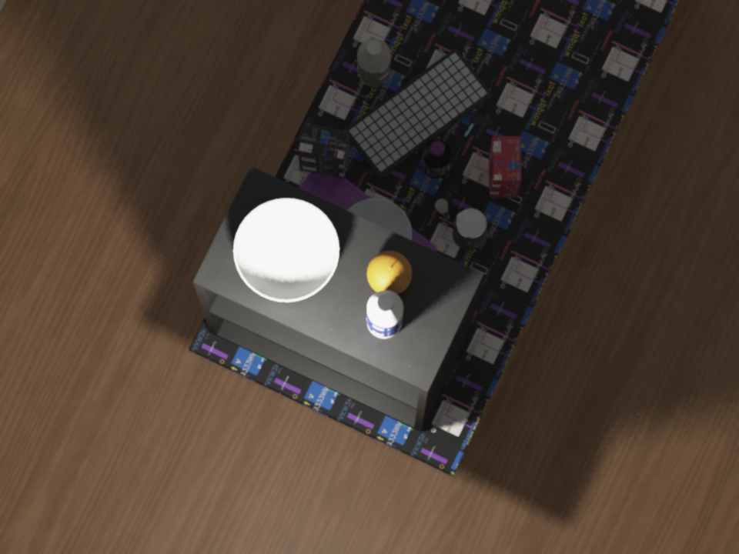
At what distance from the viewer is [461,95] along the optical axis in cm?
561.3

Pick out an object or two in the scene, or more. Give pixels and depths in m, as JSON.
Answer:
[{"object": "bottle", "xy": [385, 314], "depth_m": 4.789}, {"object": "key", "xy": [474, 121], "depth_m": 5.617}]

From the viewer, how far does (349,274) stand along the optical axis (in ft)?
16.322

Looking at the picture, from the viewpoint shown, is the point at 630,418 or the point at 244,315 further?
the point at 630,418

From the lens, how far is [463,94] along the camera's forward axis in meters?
5.614

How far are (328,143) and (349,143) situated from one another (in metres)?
0.103

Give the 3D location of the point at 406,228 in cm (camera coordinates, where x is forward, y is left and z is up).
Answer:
(554.7, -7.6, 10.0)

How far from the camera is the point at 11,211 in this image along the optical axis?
6.387 meters

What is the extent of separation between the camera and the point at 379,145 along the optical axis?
18.348 ft

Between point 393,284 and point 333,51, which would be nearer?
point 393,284

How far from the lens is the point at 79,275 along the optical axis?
20.858 feet

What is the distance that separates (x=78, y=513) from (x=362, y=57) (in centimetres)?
142.7

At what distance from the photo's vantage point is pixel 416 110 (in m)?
5.607

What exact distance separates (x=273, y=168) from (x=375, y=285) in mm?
1538

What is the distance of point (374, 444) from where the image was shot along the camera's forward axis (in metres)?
6.283

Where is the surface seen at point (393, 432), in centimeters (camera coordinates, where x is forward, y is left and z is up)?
(549.6, -5.0, -32.2)

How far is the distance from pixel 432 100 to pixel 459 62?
10.1 centimetres

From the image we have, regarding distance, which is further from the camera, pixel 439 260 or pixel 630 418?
pixel 630 418
